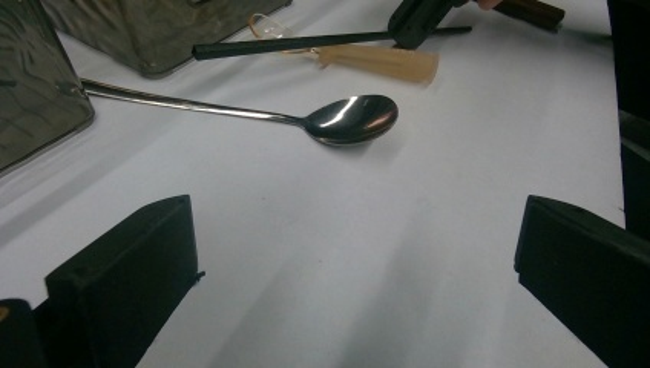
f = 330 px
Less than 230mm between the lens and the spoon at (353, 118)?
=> Yes
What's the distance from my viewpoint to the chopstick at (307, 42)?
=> Approximately 202mm.
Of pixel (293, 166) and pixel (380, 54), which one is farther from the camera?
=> The farther one is pixel (380, 54).
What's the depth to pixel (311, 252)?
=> Maybe 140mm.
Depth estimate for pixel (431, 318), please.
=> The depth is 129mm.
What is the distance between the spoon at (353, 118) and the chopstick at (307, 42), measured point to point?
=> I get 66mm.
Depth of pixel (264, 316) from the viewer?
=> About 121mm from the camera.
